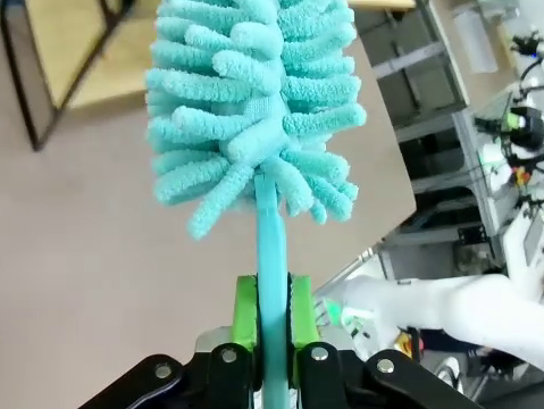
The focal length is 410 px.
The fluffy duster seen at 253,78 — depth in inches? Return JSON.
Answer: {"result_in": 5}
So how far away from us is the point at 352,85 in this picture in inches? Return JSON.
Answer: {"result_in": 5}
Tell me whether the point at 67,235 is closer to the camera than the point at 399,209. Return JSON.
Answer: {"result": true}
